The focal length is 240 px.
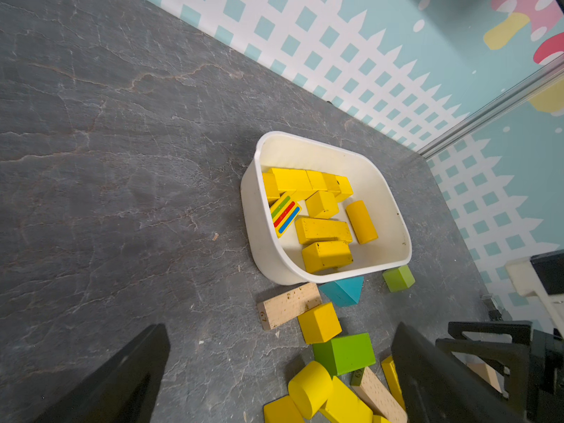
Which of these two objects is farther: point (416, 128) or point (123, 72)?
point (416, 128)

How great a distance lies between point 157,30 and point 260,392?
1.400ft

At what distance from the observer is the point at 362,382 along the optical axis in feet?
0.842

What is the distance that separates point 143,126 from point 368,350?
0.330 meters

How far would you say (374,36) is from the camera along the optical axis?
0.473 m

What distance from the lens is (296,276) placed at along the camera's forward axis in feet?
0.730

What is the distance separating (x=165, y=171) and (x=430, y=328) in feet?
1.483

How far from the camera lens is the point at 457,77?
58.7 centimetres

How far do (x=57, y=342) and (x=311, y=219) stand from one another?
25.3 cm

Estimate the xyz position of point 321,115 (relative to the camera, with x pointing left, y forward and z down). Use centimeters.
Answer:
(-8.3, 49.1, -18.8)

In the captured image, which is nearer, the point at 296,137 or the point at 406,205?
the point at 296,137

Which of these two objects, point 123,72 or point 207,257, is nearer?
point 207,257

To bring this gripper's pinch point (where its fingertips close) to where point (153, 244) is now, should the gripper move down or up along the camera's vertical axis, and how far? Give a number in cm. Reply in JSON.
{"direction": "up", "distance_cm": 2.1}

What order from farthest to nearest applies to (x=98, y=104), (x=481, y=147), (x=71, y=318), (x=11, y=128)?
(x=481, y=147)
(x=98, y=104)
(x=11, y=128)
(x=71, y=318)

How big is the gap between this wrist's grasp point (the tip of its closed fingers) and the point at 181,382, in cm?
13.2

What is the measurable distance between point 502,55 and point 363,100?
1.049 ft

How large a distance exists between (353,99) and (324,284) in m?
0.483

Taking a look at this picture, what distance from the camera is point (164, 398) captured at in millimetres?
169

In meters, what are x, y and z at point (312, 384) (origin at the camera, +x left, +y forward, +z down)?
(-0.027, 0.211, 0.142)

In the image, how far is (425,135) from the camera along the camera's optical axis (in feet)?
2.482

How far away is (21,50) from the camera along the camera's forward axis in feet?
0.682

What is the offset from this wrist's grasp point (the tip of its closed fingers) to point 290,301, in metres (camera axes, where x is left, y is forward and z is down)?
(-0.011, 0.152, 0.039)

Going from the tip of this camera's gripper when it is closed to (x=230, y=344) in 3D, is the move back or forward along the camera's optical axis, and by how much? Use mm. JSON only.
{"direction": "forward", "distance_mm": 113}

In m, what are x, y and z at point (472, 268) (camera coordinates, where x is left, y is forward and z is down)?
(-0.483, 0.612, 0.136)

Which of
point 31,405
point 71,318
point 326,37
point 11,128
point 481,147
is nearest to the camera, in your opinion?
point 31,405

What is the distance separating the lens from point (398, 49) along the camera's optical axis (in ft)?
1.653

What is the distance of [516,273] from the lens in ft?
0.770
